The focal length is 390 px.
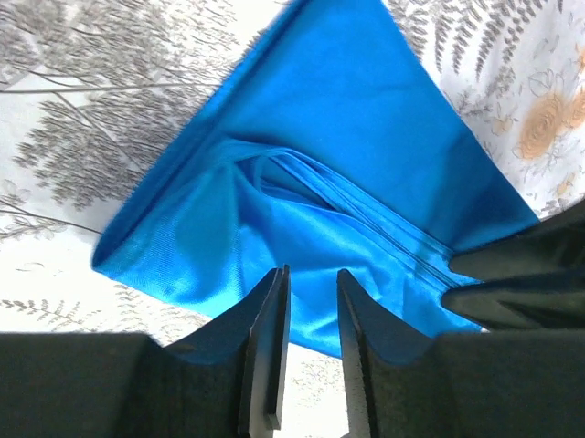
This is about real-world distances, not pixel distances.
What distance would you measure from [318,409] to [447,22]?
0.872ft

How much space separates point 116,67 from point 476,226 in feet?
0.733

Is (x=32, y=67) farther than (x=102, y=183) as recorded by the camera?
No

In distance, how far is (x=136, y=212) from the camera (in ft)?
0.540

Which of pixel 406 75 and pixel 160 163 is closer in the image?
pixel 160 163

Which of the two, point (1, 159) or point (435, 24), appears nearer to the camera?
point (1, 159)

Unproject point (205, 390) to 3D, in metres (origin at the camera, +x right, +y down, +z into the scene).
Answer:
(-0.011, 0.021, 0.049)

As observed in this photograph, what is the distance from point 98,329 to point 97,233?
49mm

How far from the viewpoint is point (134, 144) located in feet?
0.501

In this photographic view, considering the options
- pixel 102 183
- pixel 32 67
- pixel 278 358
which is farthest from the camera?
pixel 102 183

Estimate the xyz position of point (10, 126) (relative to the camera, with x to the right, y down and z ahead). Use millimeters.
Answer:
(-92, -30, 134)

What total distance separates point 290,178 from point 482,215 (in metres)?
0.144

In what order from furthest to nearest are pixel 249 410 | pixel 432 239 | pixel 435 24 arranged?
pixel 432 239, pixel 435 24, pixel 249 410

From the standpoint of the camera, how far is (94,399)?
3.2 centimetres

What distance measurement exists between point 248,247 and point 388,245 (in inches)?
3.50

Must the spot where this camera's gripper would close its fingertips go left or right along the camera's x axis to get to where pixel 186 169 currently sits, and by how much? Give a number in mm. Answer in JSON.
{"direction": "left", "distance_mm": 49}

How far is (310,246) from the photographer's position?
0.657 feet

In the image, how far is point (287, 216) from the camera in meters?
0.186

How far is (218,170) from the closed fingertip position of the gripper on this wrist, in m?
0.054

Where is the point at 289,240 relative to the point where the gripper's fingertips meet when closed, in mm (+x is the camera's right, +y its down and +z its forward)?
(-8, -10, 43)

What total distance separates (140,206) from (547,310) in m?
0.201

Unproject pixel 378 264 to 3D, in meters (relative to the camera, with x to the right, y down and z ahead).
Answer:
(0.051, 0.026, 0.227)

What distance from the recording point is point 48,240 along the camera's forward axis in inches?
6.09

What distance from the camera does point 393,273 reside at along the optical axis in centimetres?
23.5

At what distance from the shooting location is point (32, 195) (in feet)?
0.477

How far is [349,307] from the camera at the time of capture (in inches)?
3.91

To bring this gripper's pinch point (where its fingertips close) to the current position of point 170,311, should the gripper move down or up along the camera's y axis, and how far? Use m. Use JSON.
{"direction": "down", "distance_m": 0.025}
